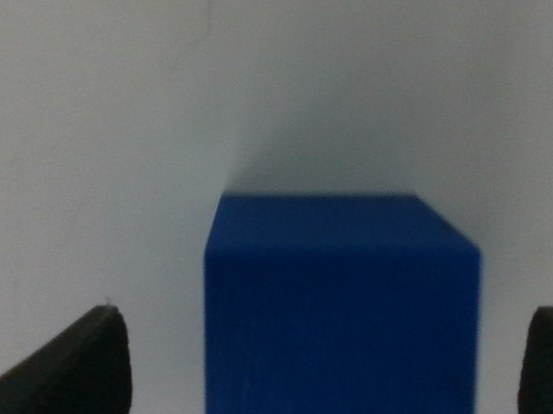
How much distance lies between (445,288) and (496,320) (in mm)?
63

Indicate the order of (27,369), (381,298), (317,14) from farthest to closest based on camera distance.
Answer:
1. (317,14)
2. (381,298)
3. (27,369)

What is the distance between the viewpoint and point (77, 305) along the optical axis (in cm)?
16.7

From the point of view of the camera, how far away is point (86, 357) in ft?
0.328

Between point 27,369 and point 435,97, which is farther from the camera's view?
point 435,97

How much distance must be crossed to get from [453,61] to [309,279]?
7.3 centimetres

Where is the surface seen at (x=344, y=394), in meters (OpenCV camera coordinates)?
(0.012, 0.034, 0.117)

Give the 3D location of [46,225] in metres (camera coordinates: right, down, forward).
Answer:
(-0.058, 0.005, 0.164)

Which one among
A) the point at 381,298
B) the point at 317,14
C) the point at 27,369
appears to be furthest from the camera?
the point at 317,14

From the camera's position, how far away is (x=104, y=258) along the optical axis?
0.542ft

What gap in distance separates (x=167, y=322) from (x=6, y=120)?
0.065m

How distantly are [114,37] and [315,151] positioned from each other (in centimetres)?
5.6

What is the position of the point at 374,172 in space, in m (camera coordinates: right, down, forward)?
(0.024, -0.008, 0.159)

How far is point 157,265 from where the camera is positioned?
166 mm

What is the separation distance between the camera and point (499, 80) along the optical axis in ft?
0.510

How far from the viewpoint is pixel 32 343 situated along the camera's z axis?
0.168 metres

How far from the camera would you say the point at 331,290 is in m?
0.114

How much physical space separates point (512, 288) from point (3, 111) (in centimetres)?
13.6

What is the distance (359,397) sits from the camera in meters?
0.117

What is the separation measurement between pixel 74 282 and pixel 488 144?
0.360 feet

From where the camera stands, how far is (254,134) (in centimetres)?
15.9

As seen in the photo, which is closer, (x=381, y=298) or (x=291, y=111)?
(x=381, y=298)

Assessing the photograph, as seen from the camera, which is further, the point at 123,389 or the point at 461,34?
the point at 461,34
